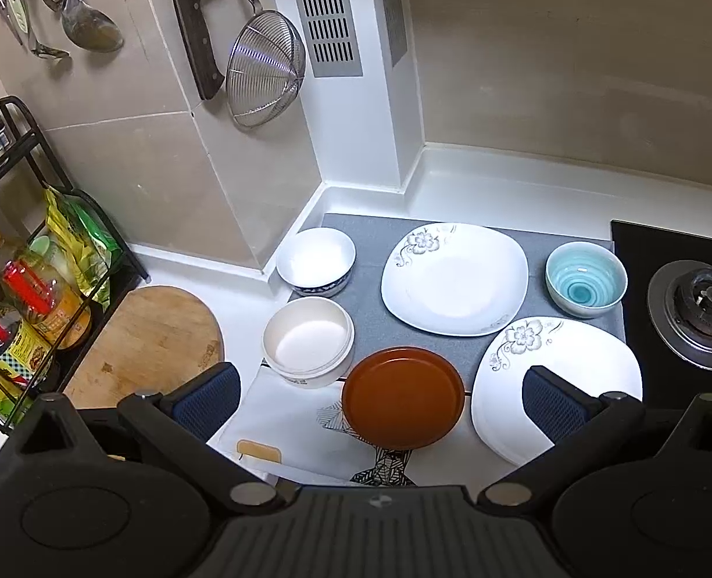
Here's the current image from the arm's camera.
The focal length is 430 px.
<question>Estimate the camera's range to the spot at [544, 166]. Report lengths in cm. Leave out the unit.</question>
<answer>72</answer>
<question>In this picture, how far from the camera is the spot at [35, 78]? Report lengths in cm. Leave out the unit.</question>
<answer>47</answer>
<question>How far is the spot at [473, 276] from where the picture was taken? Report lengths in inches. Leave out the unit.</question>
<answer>25</answer>
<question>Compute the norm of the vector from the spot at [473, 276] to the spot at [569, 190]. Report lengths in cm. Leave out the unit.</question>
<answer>29</answer>
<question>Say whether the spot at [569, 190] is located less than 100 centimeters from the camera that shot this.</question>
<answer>Yes.</answer>
